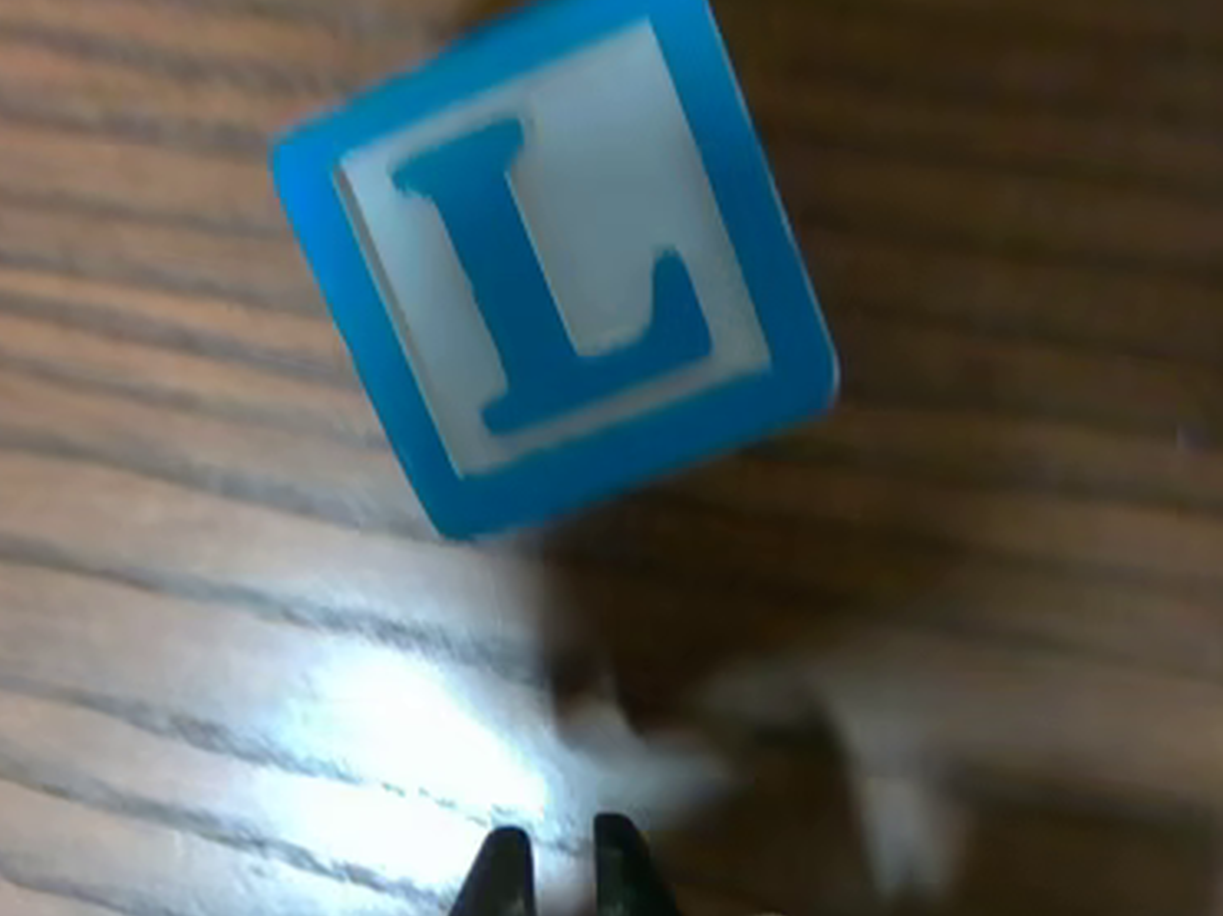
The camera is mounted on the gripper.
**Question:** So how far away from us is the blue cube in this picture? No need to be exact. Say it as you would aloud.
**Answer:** sixty-nine millimetres

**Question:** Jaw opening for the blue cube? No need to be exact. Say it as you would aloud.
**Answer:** twenty-nine millimetres

